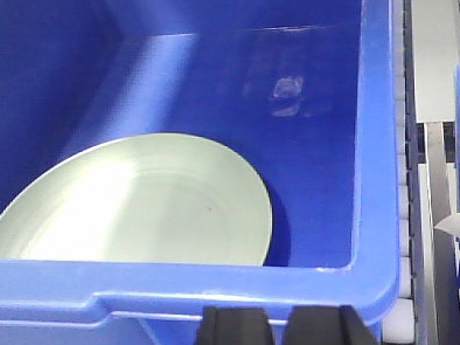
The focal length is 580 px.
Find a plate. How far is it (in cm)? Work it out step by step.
Pixel: (164, 197)
Opposite edges: (19, 194), (269, 200)
Apparent span = √((269 - 19)² + (200 - 194)²) = 250 px
Actual span ≈ 20.6 cm
Depth = focal length · actual span / apparent span = 580 · 20.6 / 250 = 47.8 cm
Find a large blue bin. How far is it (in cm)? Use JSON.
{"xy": [67, 39], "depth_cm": 60.3}
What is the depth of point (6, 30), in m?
0.511
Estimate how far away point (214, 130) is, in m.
0.556
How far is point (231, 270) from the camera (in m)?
0.233
